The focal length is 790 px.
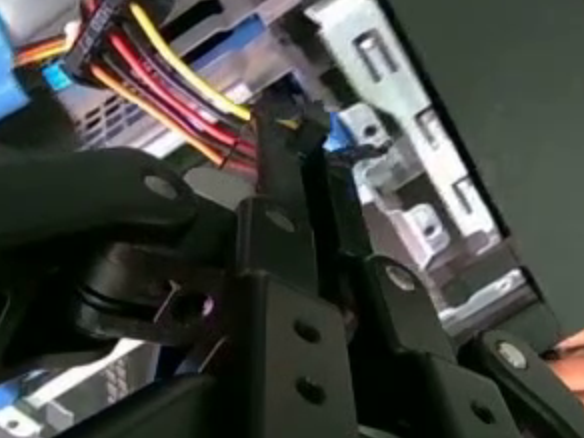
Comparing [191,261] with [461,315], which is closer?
[191,261]

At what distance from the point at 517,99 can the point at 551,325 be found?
0.235 feet

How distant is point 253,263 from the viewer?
10.5 centimetres

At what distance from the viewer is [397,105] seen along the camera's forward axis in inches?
6.76

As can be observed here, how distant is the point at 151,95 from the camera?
0.161m

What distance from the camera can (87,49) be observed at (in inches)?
6.26

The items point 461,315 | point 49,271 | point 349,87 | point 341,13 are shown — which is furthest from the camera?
point 461,315

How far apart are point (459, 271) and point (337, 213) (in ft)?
0.235

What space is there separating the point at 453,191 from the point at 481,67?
0.033 m

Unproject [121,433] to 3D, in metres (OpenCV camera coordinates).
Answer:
(-0.016, 0.021, 0.075)

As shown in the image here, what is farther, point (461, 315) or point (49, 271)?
point (461, 315)

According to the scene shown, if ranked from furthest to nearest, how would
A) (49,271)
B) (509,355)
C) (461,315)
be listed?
(461,315)
(509,355)
(49,271)

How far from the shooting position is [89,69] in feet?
0.528

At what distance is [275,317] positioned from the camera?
0.092 m

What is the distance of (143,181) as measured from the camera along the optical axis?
0.361 ft

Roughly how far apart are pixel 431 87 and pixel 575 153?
4.1 centimetres

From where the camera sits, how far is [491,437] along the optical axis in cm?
9.1

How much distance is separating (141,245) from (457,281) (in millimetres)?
119

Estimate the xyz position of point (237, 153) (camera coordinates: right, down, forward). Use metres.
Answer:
(-0.011, -0.013, 0.159)

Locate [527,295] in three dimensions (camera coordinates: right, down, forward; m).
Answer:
(0.061, 0.020, 0.212)

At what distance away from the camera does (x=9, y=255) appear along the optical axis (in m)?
0.086

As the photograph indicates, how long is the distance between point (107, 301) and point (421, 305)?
48 millimetres

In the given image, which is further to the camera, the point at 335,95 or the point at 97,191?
the point at 335,95
